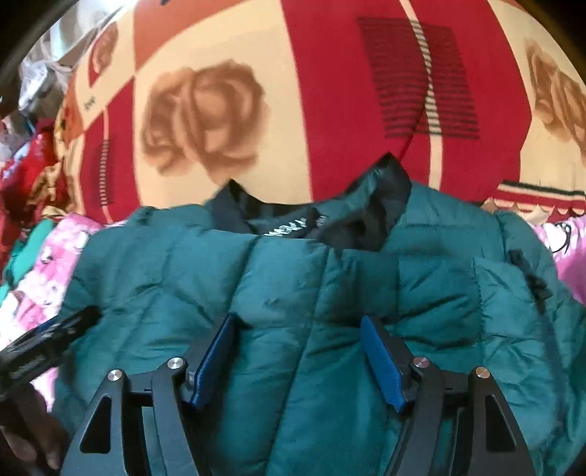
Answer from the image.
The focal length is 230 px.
Query: Given point column 175, row 313 and point column 315, row 140, return the one closer to the camera.
Result: point column 175, row 313
Query: Which is farther away in this picture, point column 111, row 213 or point column 417, row 362?
Result: point column 111, row 213
Query: Which of point column 290, row 244 or point column 273, row 365 is the shorter distance from the camera?
Result: point column 273, row 365
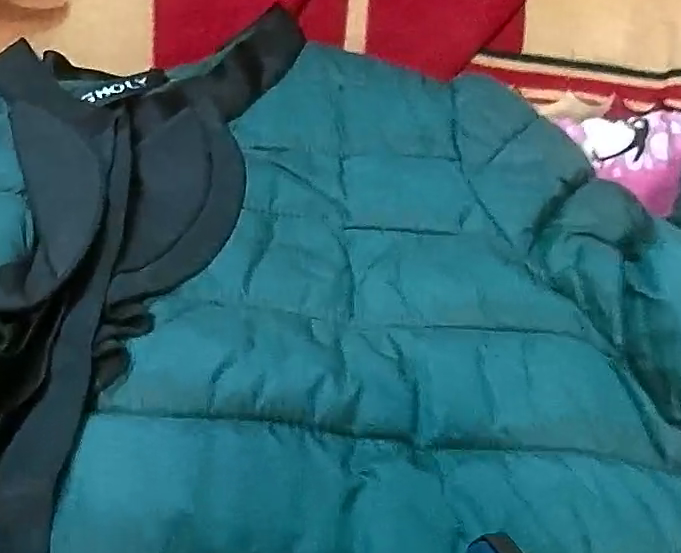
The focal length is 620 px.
Query: Given point column 355, row 498 and point column 271, row 305, return the one closer to the camera.
Result: point column 355, row 498
Query: Which is farther away in this picture, point column 9, row 156 or point column 280, row 325?
Result: point column 9, row 156
Query: Which of point column 366, row 70 or point column 221, row 360 is the shorter distance from the camera?
Result: point column 221, row 360
